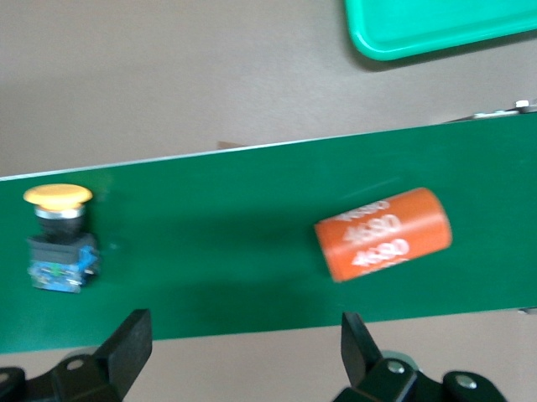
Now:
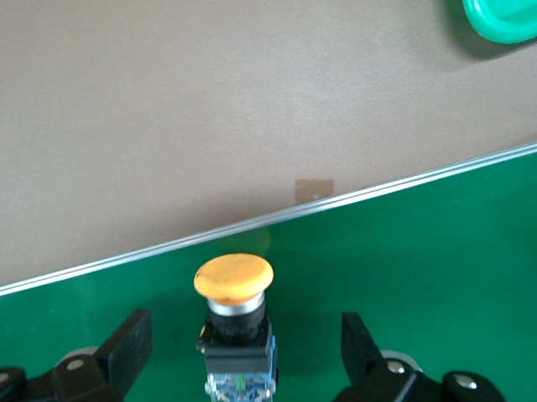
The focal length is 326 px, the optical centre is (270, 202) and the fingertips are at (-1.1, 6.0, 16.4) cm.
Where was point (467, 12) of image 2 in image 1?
[351, 33]
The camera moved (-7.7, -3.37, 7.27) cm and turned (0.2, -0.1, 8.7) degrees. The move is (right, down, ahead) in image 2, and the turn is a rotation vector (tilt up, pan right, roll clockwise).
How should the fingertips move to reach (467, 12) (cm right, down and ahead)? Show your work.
In image 1: (351, 33)
Lens distortion: small
With the camera's turn undone = (351, 33) rotated by (-0.2, 0.1, -8.7) degrees = (325, 24)
Shift in x = 325 - 467 = -142 px
Pixels from centre = 325 - 270 = 55 px
Depth = (focal length * move right - pixels from centre * move ahead) / shift = (326 * (-7.7) - 55 * 7.27) / (-142) = (-2510.2 - 399.85) / (-142) = -2910.05 / (-142) = 20.5 cm
Right of the camera ≈ 12.6 cm
Down from the camera ≈ -12.1 cm
From the fingertips = (right, down, depth) - fingertips = (12.6, -12.1, 20.5) - (-1.1, 6.0, 16.4) = (13.7, -18.1, 4.1) cm
Would the fingertips close on that exact spot? no
